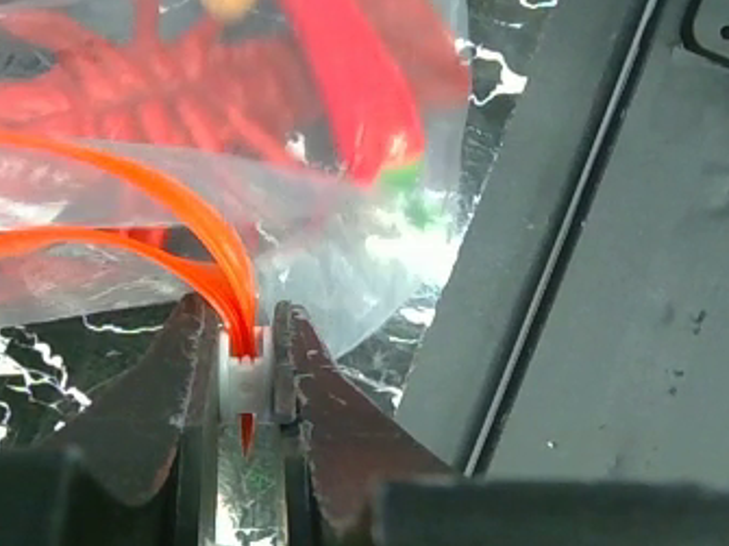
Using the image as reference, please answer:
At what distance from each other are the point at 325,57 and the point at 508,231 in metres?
0.121

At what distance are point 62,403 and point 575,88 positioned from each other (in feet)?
0.843

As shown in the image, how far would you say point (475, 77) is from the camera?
0.360m

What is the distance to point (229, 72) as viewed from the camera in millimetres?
299

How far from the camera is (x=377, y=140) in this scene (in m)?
0.282

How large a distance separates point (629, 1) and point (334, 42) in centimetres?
15.5

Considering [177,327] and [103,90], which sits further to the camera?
[103,90]

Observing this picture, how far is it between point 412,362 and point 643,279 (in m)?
0.102

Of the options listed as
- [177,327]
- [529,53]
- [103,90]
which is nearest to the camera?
[177,327]

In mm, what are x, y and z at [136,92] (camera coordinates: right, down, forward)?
(-80, -63, 286)

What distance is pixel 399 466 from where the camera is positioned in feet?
0.262

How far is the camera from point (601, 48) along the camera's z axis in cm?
37.9

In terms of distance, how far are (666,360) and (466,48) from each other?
0.154 meters

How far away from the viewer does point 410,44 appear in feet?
1.039

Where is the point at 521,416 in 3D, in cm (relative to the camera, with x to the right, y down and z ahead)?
(6.4, 5.9, 36.6)

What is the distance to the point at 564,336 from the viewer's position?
36.8 centimetres

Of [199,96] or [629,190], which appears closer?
[199,96]

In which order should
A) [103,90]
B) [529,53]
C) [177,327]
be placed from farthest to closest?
[529,53] → [103,90] → [177,327]

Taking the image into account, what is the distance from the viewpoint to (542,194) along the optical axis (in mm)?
375

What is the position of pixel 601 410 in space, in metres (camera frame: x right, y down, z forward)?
(0.097, 0.056, 0.369)

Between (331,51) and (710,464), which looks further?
(710,464)

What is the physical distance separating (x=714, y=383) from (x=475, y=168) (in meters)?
0.133

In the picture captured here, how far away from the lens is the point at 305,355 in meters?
0.114
